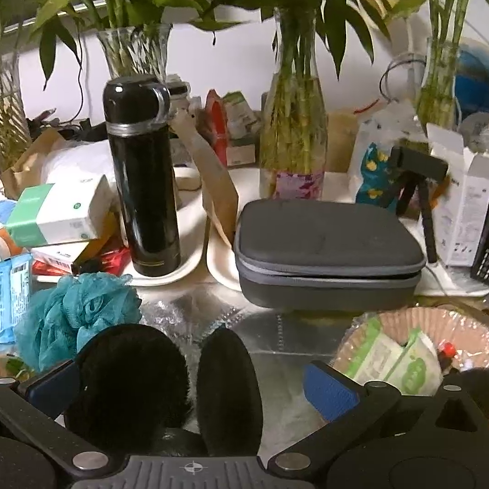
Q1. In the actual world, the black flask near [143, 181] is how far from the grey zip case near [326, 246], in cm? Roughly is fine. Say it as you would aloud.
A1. twenty centimetres

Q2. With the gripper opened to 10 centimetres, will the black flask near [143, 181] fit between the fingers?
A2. yes

